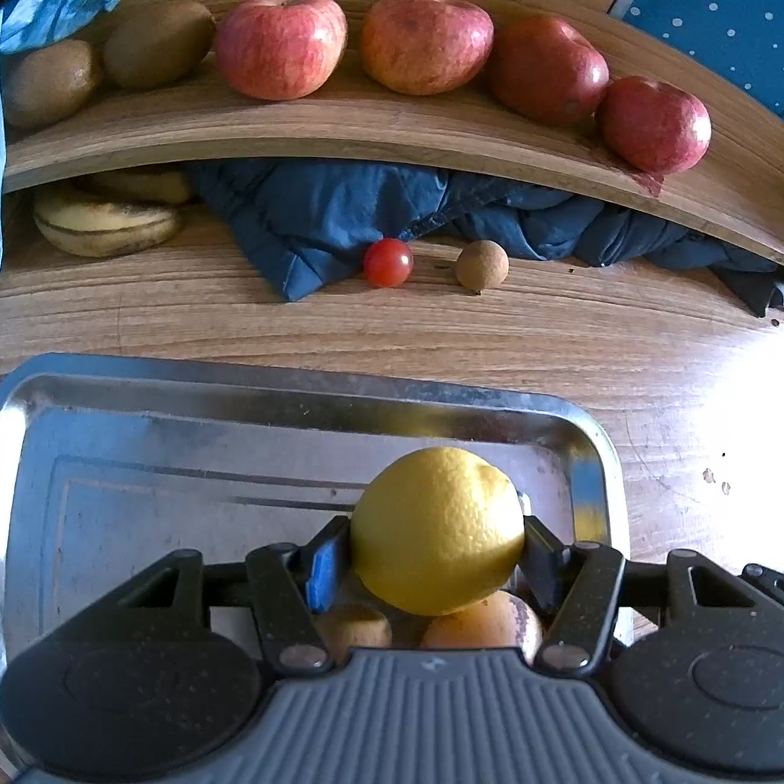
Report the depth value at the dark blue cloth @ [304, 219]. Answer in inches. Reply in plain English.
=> Close to 7.5 in.
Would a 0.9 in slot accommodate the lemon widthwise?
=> No
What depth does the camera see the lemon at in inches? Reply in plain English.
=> Approximately 4.7 in.
